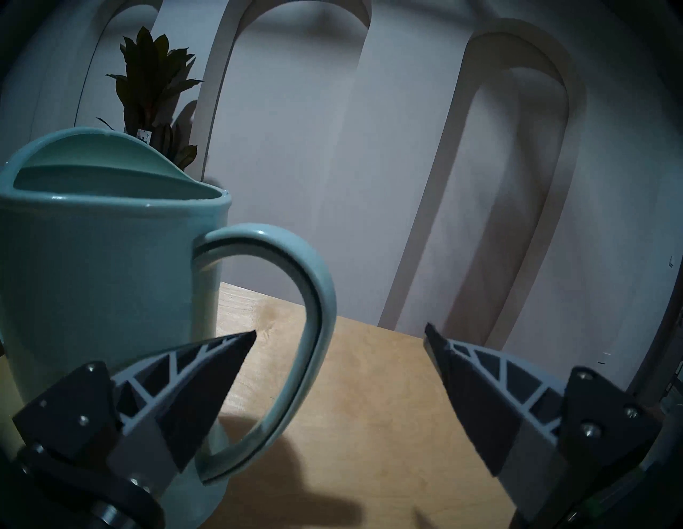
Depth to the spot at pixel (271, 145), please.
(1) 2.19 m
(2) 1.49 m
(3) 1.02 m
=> 2
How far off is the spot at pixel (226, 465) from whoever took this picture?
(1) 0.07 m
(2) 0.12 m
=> 2
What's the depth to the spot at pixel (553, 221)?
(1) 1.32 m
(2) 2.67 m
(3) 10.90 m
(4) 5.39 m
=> 1
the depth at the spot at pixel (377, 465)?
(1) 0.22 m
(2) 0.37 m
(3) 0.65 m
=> 1
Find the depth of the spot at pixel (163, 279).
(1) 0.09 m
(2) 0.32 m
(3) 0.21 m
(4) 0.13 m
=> 1
